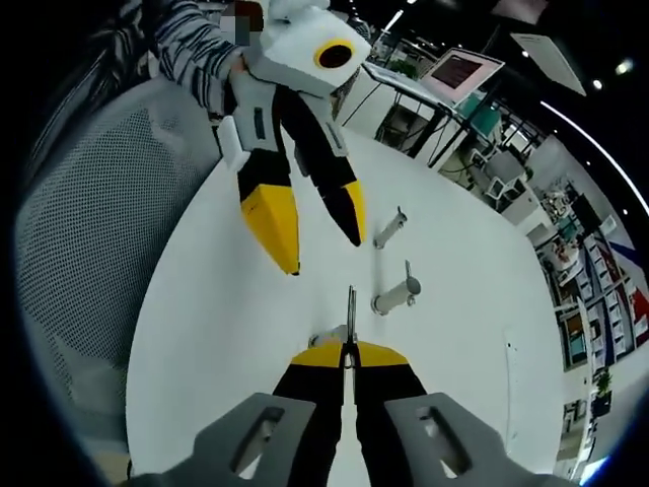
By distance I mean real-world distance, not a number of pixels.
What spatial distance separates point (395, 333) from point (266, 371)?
0.153 metres

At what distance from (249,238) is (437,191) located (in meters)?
0.446

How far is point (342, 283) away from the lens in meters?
0.246

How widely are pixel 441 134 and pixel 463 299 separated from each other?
6.325ft

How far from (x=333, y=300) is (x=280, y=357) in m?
0.085

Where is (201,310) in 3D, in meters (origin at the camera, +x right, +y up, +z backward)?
(-0.132, -0.060, -0.170)

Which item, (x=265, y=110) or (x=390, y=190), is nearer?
(x=265, y=110)

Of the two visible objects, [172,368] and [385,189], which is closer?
[172,368]

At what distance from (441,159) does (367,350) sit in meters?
2.215

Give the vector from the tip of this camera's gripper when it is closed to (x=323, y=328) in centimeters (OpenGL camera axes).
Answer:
(-1.9, -2.0, -8.4)

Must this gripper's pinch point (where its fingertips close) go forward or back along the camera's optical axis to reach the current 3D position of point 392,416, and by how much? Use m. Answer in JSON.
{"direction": "back", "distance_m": 0.078}

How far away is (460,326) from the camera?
0.919ft

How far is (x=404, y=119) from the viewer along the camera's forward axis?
2.087 m

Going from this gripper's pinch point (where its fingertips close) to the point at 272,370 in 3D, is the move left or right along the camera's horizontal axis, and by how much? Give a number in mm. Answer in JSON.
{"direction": "left", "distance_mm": 65}

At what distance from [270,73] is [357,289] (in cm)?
23.0

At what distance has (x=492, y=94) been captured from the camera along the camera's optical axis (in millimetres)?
961

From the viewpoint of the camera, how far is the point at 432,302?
283 mm

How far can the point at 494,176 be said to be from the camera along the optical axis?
198.5cm

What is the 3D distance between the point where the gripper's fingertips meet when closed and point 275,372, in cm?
9.2

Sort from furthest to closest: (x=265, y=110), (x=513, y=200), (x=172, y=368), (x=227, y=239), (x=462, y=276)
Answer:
(x=513, y=200)
(x=462, y=276)
(x=227, y=239)
(x=172, y=368)
(x=265, y=110)

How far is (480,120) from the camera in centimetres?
117.8

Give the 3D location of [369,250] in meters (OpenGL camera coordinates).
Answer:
(0.043, -0.003, -0.290)

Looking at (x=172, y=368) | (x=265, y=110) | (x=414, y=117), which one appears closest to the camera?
(x=265, y=110)

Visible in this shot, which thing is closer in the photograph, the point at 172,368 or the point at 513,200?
the point at 172,368

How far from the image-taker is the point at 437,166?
6.241 feet

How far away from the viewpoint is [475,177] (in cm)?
198.3

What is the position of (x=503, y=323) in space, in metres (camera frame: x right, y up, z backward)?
(0.344, -0.156, -0.329)
